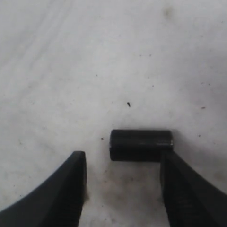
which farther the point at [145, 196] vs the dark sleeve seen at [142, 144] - The point at [145, 196]
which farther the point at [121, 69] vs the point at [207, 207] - The point at [121, 69]
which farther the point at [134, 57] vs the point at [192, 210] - The point at [134, 57]
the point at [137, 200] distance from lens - 0.144 metres
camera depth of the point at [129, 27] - 0.128 metres
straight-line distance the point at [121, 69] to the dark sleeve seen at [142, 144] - 0.045 metres
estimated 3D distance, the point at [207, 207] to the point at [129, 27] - 0.098 metres
